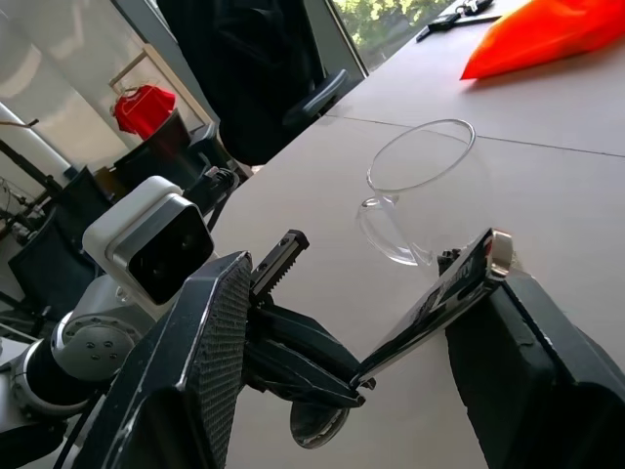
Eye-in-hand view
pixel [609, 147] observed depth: 11.5 inches
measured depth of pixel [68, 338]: 9.4 inches
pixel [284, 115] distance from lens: 35.1 inches
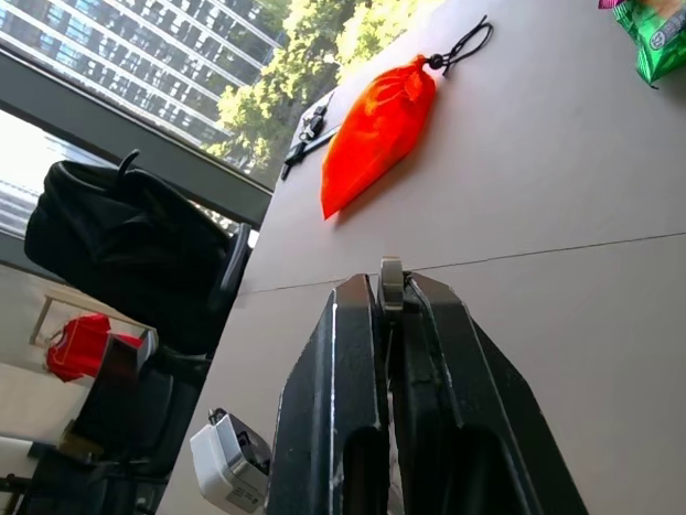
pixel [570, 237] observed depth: 10.5 inches
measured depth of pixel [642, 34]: 10.1 inches
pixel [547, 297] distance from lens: 10.4 inches
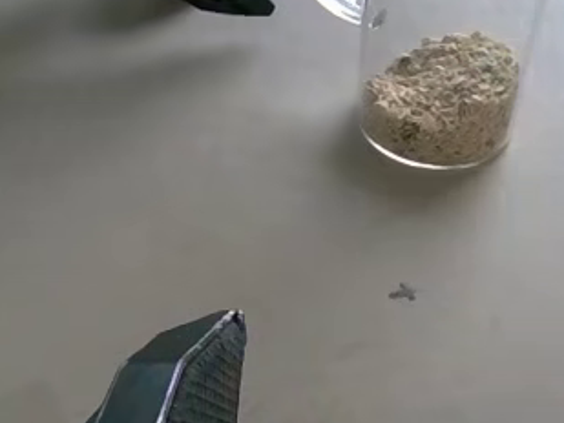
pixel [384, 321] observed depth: 8.5 inches
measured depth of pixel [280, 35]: 12.3 inches
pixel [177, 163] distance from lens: 10.5 inches
